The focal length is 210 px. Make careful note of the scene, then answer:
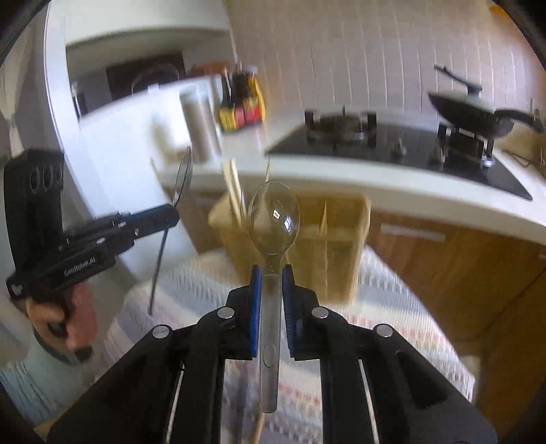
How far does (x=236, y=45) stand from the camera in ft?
2.402

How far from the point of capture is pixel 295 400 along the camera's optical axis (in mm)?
189

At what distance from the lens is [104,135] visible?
387 millimetres

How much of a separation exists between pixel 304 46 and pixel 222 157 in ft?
2.084

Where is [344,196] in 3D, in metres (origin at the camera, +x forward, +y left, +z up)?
(0.252, -0.090, 0.032)

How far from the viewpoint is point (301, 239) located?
222mm

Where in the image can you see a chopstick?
(258, 430)

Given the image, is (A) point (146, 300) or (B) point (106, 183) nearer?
(A) point (146, 300)

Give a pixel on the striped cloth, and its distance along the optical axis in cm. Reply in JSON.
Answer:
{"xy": [392, 307], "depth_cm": 25.5}

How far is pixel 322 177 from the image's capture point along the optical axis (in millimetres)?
371

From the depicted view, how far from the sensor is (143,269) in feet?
1.877

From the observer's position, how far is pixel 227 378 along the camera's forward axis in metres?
0.225

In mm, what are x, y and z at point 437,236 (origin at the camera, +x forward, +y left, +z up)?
(334, -339, -31)

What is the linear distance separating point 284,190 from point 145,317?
368 mm

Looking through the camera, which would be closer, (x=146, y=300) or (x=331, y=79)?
(x=146, y=300)

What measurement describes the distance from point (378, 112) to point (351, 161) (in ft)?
1.666

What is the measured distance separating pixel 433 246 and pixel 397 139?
315 mm

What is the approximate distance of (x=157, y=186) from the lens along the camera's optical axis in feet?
1.944
